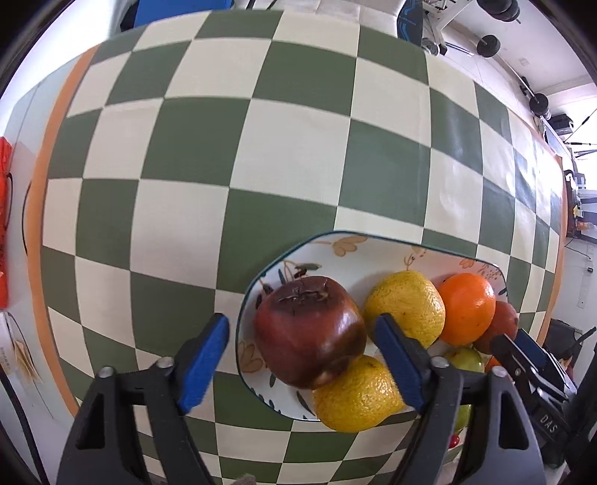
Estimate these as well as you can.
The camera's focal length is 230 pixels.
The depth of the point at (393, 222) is 7in.
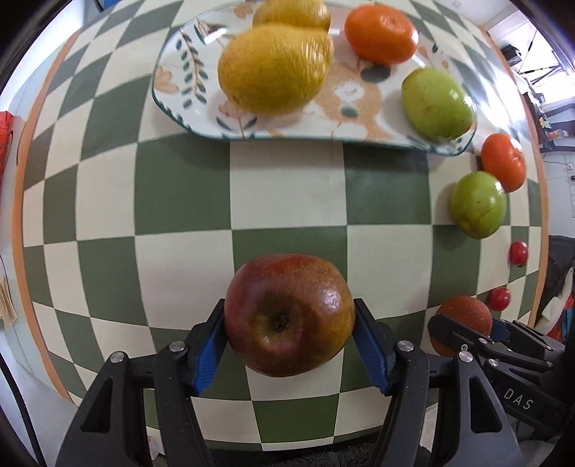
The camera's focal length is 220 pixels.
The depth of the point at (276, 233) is 6in.
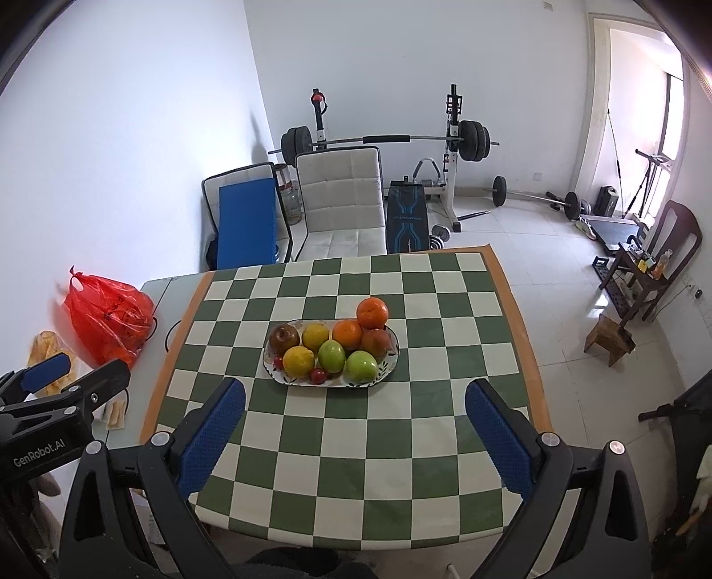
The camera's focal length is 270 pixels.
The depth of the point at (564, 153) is 70in.
